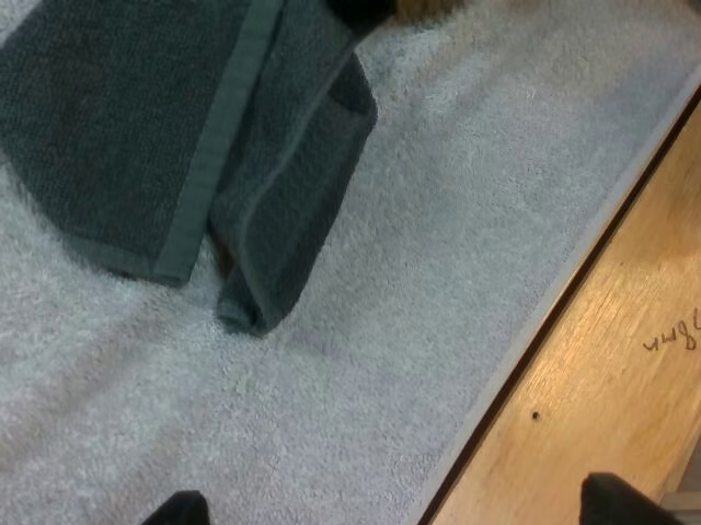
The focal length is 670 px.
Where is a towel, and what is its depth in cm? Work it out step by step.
Location: (159, 119)
Opposite edges: (15, 167), (354, 167)
Size in the image = 354 - 15 = 339 px
Real size ≈ 14.5 cm
Distance from the camera = focal length · real size / size in the image = 670 · 14.5 / 339 = 28.7 cm
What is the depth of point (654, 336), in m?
0.36
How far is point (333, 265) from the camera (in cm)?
31.4
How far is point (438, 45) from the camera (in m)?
0.37
